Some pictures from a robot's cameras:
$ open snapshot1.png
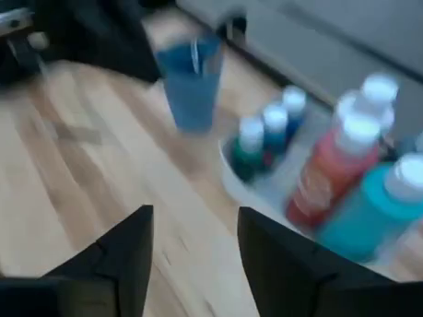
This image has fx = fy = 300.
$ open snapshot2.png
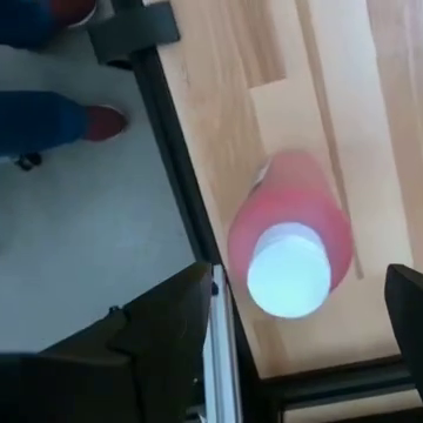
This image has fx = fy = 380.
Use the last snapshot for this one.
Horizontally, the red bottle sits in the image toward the right.
